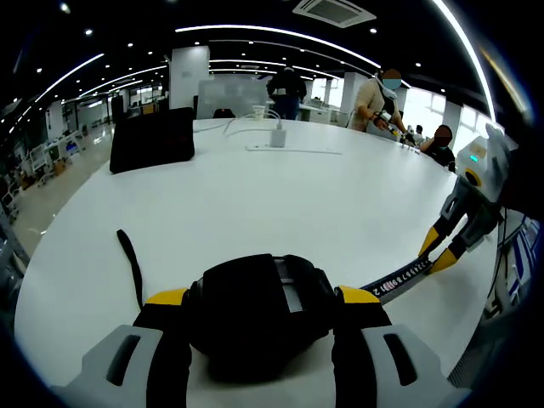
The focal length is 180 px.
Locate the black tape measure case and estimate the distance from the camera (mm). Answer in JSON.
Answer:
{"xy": [255, 319], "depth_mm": 64}

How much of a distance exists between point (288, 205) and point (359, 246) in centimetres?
12.3

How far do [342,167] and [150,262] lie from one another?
463 millimetres

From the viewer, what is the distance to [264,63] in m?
4.70

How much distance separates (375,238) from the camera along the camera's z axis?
229 mm

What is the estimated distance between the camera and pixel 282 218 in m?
0.25

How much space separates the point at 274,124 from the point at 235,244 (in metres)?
0.80

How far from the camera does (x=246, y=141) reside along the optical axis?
0.56m

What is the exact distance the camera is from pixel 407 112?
3.83 metres

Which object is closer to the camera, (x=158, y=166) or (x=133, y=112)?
(x=158, y=166)

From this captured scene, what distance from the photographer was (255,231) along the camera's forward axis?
0.744 ft

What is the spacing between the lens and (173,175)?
0.33 m

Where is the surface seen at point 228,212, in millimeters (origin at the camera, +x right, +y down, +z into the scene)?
(-57, 8, 252)

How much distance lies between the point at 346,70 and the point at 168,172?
701.8cm

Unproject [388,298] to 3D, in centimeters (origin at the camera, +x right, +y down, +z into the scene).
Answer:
(12.7, 9.7, 14.2)

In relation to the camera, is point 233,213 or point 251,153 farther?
point 251,153

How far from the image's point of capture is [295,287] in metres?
0.07

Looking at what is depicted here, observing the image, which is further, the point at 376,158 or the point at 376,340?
the point at 376,158
